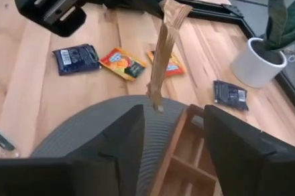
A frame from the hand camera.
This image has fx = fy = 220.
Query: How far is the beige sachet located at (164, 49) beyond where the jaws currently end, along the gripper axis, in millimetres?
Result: 40
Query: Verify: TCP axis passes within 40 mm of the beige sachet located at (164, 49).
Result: Yep.
